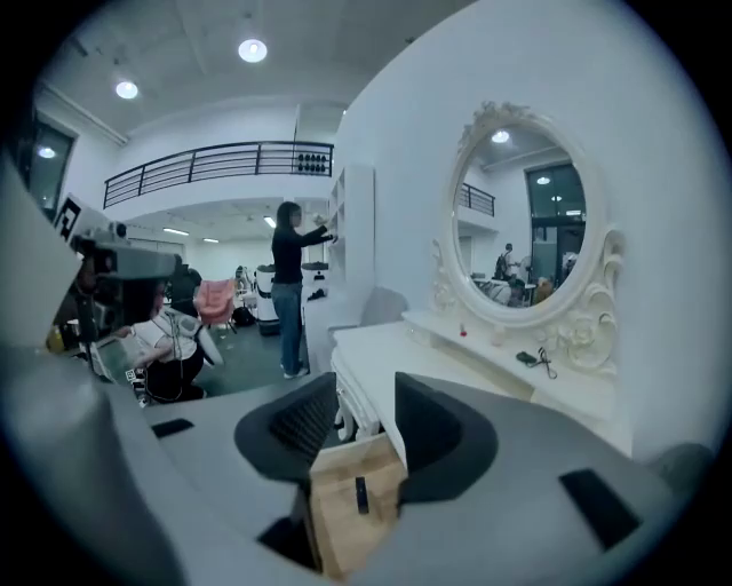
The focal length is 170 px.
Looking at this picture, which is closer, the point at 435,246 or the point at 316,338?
the point at 435,246

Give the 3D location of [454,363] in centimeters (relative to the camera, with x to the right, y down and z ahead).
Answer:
(29.9, 24.1, 51.4)

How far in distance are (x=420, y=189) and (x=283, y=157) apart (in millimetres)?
3788

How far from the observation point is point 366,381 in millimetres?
463

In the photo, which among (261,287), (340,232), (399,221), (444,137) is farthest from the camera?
(261,287)

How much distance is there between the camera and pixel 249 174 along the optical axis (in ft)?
9.206

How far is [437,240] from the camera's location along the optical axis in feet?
2.230

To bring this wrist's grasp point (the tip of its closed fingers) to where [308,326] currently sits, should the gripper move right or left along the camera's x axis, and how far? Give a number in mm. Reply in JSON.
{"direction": "left", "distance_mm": 461}

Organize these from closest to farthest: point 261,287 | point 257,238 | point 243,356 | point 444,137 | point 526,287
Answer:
1. point 526,287
2. point 444,137
3. point 243,356
4. point 261,287
5. point 257,238

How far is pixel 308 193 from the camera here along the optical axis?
320.1 centimetres

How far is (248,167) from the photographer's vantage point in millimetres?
2814

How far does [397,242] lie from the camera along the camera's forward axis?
1.075 metres

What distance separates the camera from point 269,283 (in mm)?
2410

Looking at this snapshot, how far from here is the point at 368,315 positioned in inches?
52.79

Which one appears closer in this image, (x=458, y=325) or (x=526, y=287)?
(x=526, y=287)

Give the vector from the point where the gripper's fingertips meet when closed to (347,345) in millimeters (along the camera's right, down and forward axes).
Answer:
(-65, 168, 580)

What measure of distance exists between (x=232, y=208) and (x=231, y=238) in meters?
1.809

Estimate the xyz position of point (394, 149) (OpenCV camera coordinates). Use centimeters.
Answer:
(20.1, -97.2, 98.5)

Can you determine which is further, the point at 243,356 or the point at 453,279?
the point at 243,356

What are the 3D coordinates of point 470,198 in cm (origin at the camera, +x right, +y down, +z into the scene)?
(39.2, -34.3, 53.9)

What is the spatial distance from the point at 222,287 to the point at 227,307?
0.524 m

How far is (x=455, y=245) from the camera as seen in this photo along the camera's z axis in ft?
2.047

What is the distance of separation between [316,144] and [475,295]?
4393 millimetres

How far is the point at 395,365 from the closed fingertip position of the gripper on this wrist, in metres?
0.478

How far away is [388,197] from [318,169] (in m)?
3.174

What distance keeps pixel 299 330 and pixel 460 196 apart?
5.280ft

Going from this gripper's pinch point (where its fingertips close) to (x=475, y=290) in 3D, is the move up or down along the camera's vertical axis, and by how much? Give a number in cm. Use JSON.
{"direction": "up", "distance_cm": 5.6}
